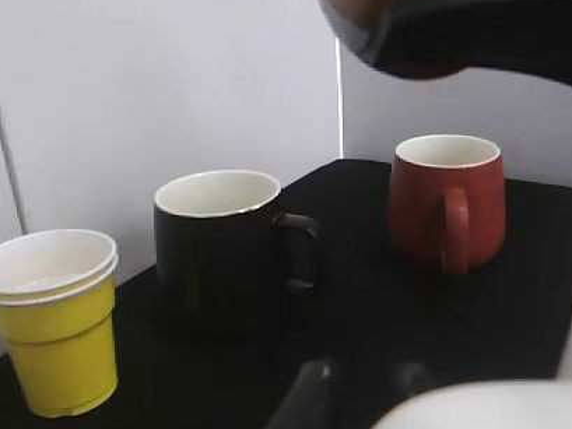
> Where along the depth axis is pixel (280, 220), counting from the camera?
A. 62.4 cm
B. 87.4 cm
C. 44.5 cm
C
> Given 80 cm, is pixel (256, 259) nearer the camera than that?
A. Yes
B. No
A
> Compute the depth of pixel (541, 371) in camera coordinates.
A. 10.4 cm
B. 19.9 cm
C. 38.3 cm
C
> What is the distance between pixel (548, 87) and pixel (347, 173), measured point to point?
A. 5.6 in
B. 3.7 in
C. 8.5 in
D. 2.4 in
C
